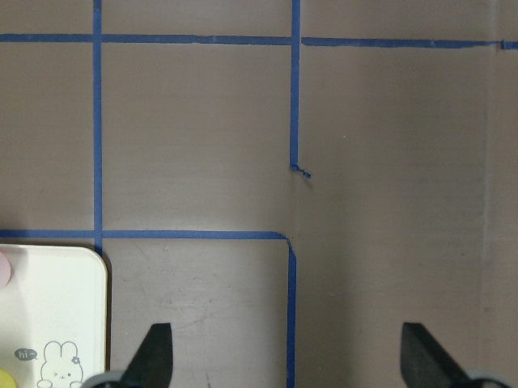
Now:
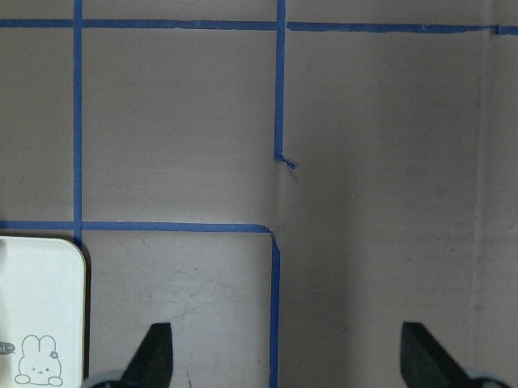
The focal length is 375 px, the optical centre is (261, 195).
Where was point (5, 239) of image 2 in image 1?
[26, 248]
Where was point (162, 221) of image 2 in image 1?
[181, 229]
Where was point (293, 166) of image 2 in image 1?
[308, 176]
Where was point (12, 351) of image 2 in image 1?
[34, 357]
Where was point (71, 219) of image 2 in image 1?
[92, 228]
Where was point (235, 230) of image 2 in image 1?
[252, 237]
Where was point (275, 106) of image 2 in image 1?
[290, 117]
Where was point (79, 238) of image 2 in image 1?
[100, 246]
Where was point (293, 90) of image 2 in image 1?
[307, 102]
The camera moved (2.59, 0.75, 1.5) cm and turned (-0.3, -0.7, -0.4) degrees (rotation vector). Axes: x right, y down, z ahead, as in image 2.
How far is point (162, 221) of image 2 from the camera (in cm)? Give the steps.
Match in image 1: (181, 229)
Lens distortion: small
With the camera's turn undone = (181, 229) rotated by (0.3, 0.7, 0.4) degrees = (186, 226)
Shift in x = 186 - 162 = 24 px
Pixels from centre = 186 - 261 = -75 px
Depth = (focal length · move right - pixels from centre · move ahead) / shift = (375 · 2.59 - (-75) · 1.5) / 24 = (971.25 - (-112.5)) / 24 = 1083.75 / 24 = 45.2 cm
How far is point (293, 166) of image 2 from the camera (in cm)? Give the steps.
Match in image 1: (308, 176)
Lens distortion: small
With the camera's turn undone = (308, 176) rotated by (0.3, 0.7, 0.4) degrees = (313, 174)
Shift in x = 313 - 293 = 20 px
Pixels from centre = 313 - 261 = 52 px
Depth = (focal length · move right - pixels from centre · move ahead) / shift = (375 · 2.59 - 52 · 1.5) / 20 = (971.25 - 78) / 20 = 893.25 / 20 = 44.7 cm
